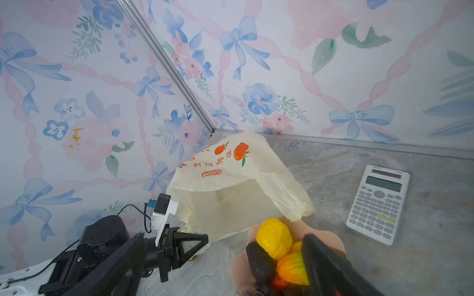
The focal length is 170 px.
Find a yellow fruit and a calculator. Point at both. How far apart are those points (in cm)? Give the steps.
Yellow fruit: at (274, 236), depth ~ 34.7 cm
Calculator: at (374, 217), depth ~ 35.6 cm
Difference across the image ~ 22.1 cm
Depth difference = 35.6 - 34.7 = 0.9 cm
Total distance = sqrt(difference across the image**2 + depth difference**2) = sqrt(22.1**2 + 0.9**2) = 22.1 cm
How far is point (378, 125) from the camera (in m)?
0.452
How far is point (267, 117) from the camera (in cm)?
67.7
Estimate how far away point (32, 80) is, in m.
0.498
